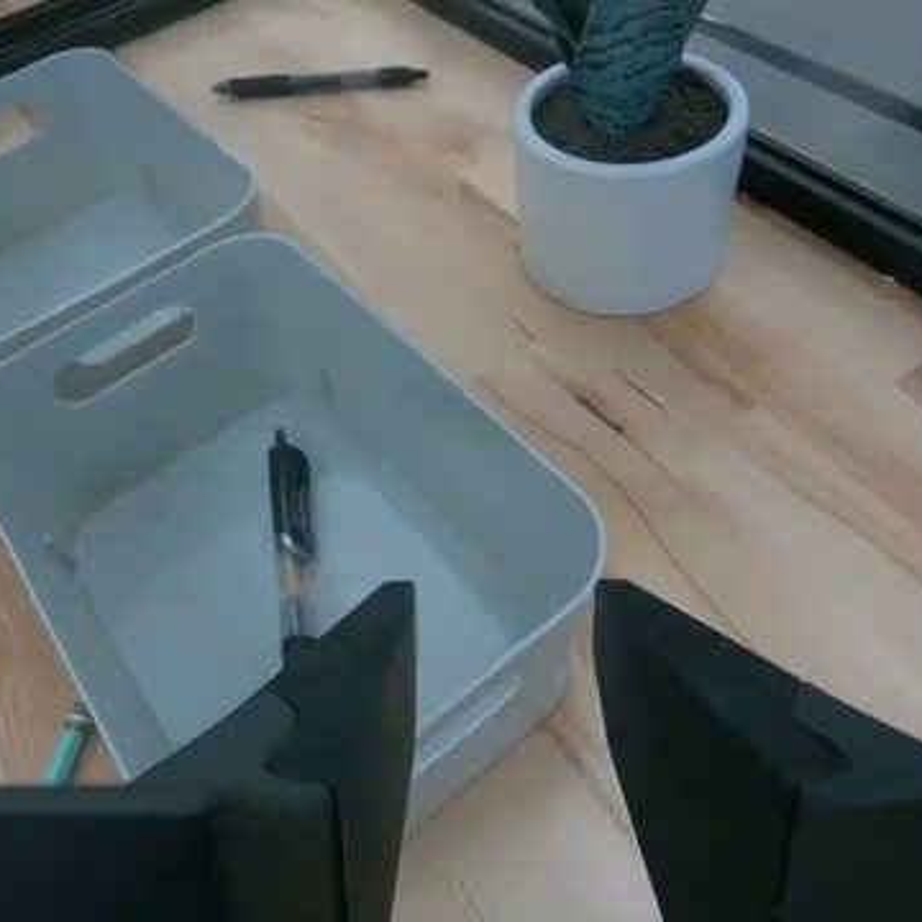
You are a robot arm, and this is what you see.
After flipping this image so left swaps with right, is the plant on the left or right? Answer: Left
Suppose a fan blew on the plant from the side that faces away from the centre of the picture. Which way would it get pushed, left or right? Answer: Left
